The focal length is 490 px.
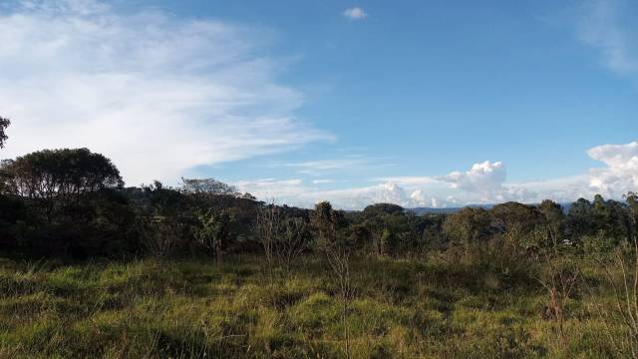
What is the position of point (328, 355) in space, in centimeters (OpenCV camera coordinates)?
(9, 175, 490)

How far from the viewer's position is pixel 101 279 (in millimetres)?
8148

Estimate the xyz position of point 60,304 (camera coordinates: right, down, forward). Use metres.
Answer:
(-3.29, 1.59, 6.28)

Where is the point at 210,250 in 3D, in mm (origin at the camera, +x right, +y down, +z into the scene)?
(-2730, 1799, 12477)

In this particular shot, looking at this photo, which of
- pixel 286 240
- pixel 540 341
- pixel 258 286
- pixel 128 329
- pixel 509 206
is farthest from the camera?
pixel 509 206

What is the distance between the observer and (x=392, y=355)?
192 inches

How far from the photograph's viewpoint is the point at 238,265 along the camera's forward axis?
10.3 metres

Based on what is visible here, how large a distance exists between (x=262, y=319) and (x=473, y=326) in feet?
8.96

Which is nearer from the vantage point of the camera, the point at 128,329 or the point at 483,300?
the point at 128,329

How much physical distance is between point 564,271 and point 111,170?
98.0ft

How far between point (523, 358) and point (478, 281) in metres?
4.84

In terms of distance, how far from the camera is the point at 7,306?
19.3 ft

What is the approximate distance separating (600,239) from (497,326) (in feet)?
31.2

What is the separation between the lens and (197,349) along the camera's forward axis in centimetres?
470

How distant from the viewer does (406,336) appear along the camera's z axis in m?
5.66

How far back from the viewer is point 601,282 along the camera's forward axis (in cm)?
946

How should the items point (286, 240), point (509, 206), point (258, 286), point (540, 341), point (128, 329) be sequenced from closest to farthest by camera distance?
point (128, 329) → point (540, 341) → point (258, 286) → point (286, 240) → point (509, 206)

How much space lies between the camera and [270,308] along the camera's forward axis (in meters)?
6.81

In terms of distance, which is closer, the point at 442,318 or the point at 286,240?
the point at 442,318

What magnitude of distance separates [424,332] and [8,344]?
14.2ft

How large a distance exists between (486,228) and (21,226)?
45.1ft

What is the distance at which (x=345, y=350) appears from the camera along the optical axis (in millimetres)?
4969

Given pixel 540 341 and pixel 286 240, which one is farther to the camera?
pixel 286 240
